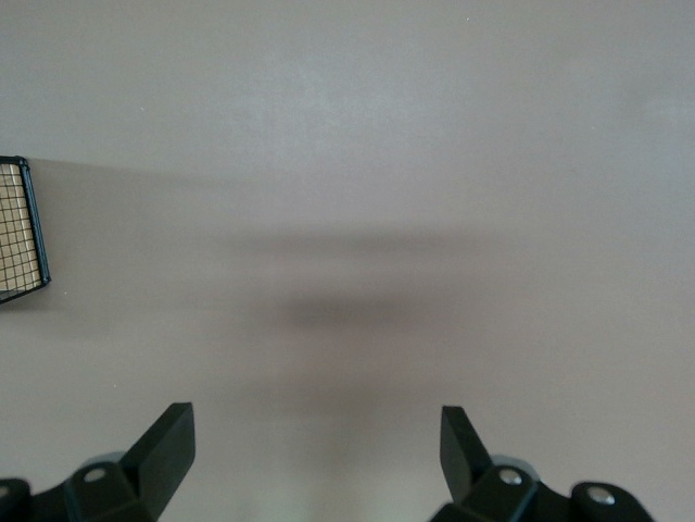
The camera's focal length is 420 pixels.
How far does the point at [377, 114] lie from the point of view of this shot?
1. 871 mm
2. 498 mm
3. 2659 mm
4. 1522 mm
=> 2
Please compare the point at [114, 504] and the point at [265, 27] and say which is nearer to the camera.
1. the point at [265, 27]
2. the point at [114, 504]
=> 2
What's the distance to the point at [229, 115] from the camera position?
1. 2155 mm
2. 495 mm
3. 237 mm
4. 1032 mm
=> 2
I'd like the distance from the camera to the point at [28, 29].
1. 468 mm
2. 330 mm
=> 1
What depth does the camera see the point at [144, 179] at?
1. 755 mm
2. 508 mm
=> 2
